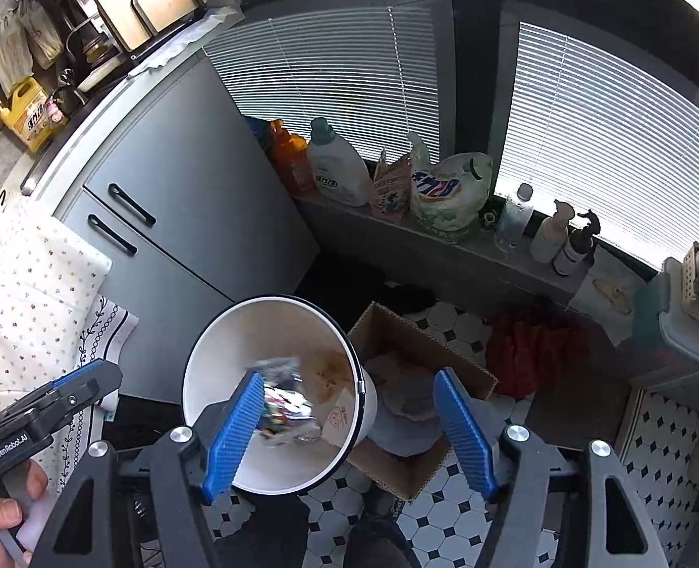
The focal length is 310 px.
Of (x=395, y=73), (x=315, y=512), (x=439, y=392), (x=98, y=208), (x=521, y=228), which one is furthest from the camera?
(x=315, y=512)

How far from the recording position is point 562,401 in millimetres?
757

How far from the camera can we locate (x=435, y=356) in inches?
25.34

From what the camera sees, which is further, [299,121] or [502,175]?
[299,121]

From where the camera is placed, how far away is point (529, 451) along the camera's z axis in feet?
0.200

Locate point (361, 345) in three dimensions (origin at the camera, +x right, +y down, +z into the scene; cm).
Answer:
(2.7, 13.6, 68.1)

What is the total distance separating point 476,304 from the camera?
915 mm

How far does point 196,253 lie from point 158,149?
0.823 feet

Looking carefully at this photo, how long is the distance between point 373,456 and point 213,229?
2.126ft

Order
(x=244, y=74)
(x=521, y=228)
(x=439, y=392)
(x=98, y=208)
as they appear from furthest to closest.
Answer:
(x=244, y=74)
(x=521, y=228)
(x=98, y=208)
(x=439, y=392)

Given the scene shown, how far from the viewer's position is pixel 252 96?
2.299 ft

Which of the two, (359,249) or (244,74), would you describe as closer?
(244,74)

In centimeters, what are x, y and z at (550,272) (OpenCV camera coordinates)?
(46.8, -2.9, 61.4)

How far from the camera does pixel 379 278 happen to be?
3.547 feet

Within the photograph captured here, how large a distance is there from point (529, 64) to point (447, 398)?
521 mm

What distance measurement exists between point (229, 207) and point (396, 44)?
1.620 ft

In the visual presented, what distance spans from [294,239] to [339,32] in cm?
61.9

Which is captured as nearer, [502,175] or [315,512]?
[502,175]

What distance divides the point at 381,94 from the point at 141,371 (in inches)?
31.00

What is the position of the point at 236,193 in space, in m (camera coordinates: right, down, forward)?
(-0.258, -0.209, 0.656)

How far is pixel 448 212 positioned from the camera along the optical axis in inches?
23.67

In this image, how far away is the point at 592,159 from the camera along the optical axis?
409 mm

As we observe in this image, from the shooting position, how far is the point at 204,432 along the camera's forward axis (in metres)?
0.075
